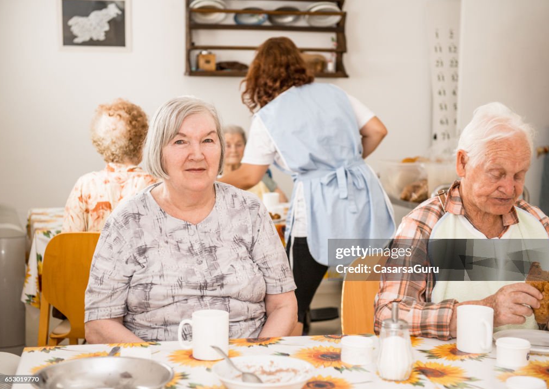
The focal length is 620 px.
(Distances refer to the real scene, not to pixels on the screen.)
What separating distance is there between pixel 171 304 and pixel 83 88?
114 inches

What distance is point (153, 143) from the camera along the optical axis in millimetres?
1580

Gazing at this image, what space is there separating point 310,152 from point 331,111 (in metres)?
0.19

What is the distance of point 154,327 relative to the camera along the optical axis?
1508 millimetres

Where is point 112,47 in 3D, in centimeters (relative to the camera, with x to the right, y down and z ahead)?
(-107, -97, 407)

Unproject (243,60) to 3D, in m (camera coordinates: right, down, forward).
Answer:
(-0.21, -0.92, 4.25)

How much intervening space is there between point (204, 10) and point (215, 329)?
127 inches

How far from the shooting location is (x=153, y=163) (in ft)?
5.17

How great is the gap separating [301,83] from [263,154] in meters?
0.33

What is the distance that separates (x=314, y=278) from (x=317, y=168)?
17.9 inches

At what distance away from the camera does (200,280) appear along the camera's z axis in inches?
59.5

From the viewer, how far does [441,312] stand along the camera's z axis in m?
1.30

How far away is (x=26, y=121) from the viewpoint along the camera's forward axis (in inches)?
158

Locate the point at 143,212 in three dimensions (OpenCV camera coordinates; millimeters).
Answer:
(-330, 44, 1555)

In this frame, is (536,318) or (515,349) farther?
(536,318)

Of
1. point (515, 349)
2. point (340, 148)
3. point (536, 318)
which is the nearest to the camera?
point (515, 349)

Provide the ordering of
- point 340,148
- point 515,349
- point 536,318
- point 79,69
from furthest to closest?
point 79,69 > point 340,148 > point 536,318 > point 515,349

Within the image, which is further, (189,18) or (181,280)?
(189,18)

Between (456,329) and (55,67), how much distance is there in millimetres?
3458

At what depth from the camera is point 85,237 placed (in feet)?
6.50

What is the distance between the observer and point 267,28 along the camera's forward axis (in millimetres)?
4172

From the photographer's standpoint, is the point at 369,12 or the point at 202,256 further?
the point at 369,12

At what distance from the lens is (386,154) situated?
4544mm
